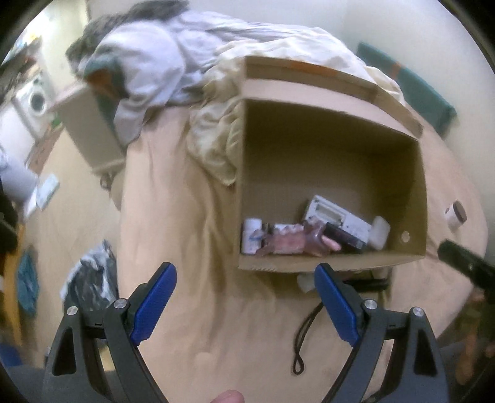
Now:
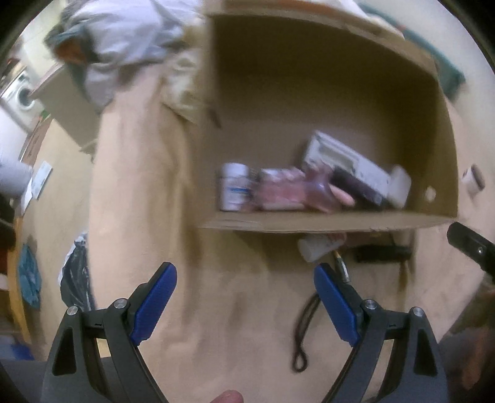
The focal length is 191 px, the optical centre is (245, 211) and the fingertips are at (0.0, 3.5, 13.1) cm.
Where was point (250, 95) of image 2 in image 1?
[266, 162]
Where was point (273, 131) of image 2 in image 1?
[282, 193]
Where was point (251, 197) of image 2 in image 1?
[265, 245]
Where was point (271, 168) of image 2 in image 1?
[280, 223]
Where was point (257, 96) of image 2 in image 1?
[271, 162]
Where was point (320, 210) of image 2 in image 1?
[314, 255]
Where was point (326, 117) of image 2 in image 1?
[323, 178]
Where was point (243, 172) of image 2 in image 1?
[259, 227]
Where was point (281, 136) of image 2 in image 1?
[288, 197]
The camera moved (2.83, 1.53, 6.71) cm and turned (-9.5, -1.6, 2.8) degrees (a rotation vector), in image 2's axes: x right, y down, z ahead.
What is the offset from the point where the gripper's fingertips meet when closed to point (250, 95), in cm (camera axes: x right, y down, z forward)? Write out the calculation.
Same point in image 1: (266, 162)
Lens distortion: too large to triangulate
Depth ≈ 19.9 cm
Right of the camera ≈ 0.6 cm
Down from the camera ≈ -13.8 cm
From the fingertips = (right, down, depth) − fingertips = (0.6, -13.8, 19.9) − (0.0, 3.5, 13.1) = (0.6, -17.3, 6.8) cm
Would the fingertips close on that exact spot? no
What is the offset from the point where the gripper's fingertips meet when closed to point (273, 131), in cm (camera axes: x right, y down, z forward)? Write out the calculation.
Same point in image 1: (282, 193)
Lens distortion: too large to triangulate
Depth ≈ 20.2 cm
Right of the camera ≈ 3.2 cm
Down from the camera ≈ -9.1 cm
From the fingertips = (right, down, depth) − fingertips = (3.2, -9.1, 20.2) − (0.0, 3.5, 13.1) = (3.2, -12.6, 7.1) cm
Would the fingertips close on that exact spot? no
